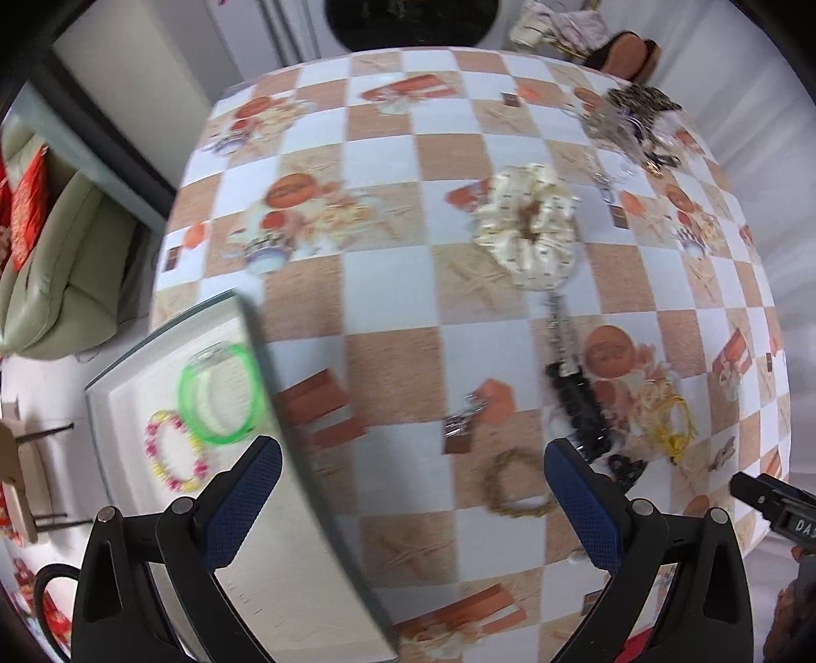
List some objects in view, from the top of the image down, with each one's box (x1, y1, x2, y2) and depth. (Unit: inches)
1. white scrunchie: [474, 164, 579, 290], 8.2 in
2. green bracelet: [178, 343, 264, 445], 8.3 in
3. pink beaded bracelet: [144, 410, 209, 493], 7.8 in
4. brown beaded bracelet: [483, 448, 557, 518], 7.8 in

